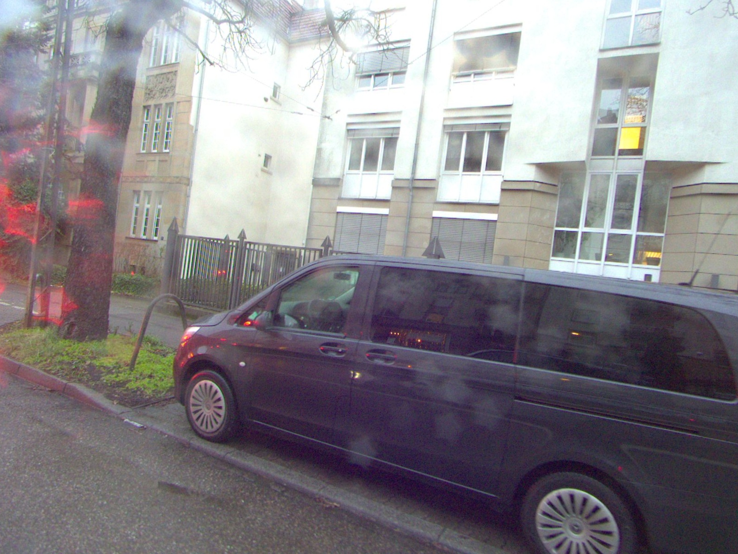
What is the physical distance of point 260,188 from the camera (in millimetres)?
25354

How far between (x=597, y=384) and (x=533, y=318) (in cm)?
54

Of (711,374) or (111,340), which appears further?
(111,340)

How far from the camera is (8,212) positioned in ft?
49.1

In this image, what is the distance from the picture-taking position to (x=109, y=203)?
272 inches

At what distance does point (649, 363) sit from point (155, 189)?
2297 cm

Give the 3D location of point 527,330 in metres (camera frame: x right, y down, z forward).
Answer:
(1.03, 0.34, 2.93)

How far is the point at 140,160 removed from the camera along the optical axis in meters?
22.5

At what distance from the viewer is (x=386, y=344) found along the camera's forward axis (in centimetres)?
339

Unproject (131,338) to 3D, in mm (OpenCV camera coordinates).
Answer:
(-4053, 1007, 7850)

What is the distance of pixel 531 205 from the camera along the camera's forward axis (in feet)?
44.4

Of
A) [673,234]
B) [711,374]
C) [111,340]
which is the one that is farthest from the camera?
[673,234]

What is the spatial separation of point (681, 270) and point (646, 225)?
440 centimetres

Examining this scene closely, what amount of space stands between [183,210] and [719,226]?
20.0 m

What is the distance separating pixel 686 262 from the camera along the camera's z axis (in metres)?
11.7

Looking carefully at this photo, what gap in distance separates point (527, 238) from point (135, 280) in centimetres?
1420

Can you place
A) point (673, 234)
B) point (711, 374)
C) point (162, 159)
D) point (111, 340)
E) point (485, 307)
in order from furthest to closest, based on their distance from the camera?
1. point (162, 159)
2. point (673, 234)
3. point (111, 340)
4. point (485, 307)
5. point (711, 374)

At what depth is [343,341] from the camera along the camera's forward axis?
356 cm

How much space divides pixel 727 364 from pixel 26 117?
2378cm

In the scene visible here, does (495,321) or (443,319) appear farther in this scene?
(443,319)

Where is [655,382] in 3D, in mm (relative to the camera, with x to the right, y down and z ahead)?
(1628, 575, 2535)

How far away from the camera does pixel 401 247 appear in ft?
50.6

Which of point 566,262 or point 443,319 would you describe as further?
point 566,262
